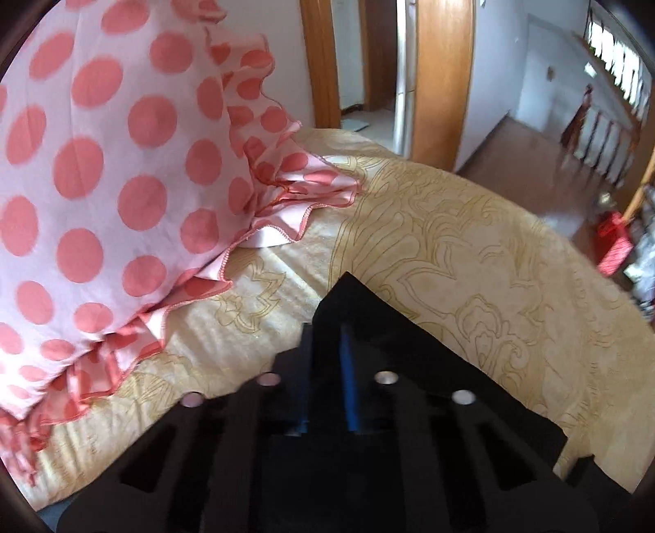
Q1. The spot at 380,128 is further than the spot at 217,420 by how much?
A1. 207.0 centimetres.

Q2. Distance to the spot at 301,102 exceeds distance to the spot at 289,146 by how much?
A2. 14.3 centimetres.

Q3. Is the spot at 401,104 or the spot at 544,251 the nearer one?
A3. The spot at 544,251.

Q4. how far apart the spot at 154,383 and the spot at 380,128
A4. 252.6 centimetres.

